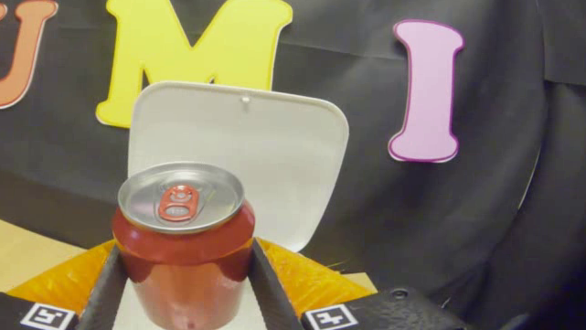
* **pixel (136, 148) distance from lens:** 23 centimeters
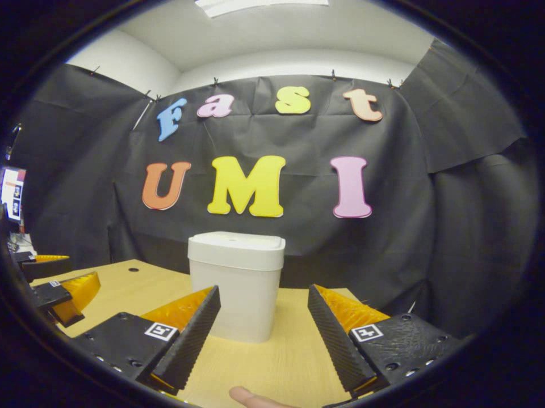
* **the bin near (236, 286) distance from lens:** 32 centimeters
